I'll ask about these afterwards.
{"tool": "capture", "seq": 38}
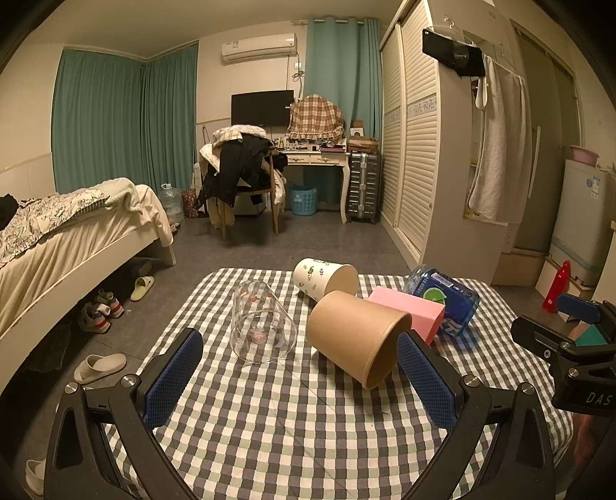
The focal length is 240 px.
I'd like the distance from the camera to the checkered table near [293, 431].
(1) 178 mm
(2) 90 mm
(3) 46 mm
(1) 178 mm
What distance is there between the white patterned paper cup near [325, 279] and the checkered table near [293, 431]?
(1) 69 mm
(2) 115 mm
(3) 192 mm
(3) 192 mm
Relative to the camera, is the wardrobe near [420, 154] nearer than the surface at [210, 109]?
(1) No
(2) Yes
(2) Yes
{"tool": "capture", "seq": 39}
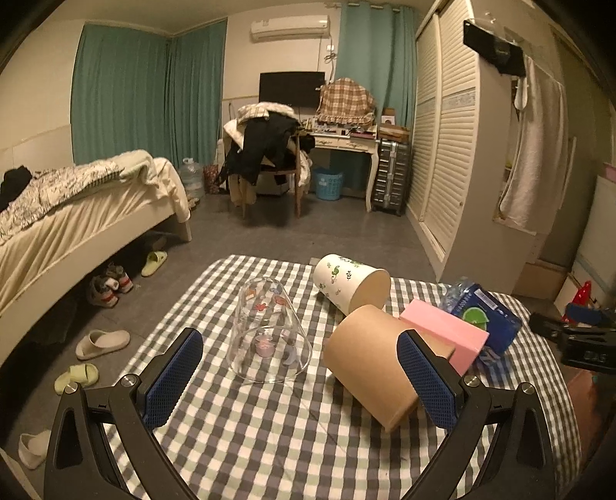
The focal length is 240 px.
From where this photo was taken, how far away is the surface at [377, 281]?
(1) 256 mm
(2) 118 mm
(1) 256 mm
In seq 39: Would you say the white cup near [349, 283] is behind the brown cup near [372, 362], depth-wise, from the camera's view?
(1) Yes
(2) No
(1) Yes
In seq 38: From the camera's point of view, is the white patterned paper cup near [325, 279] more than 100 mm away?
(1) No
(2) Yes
(2) Yes
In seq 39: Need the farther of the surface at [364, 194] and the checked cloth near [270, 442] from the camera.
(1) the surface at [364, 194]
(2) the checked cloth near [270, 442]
(1) the surface at [364, 194]
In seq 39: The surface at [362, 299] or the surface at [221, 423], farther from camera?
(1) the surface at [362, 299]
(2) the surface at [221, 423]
(1) the surface at [362, 299]
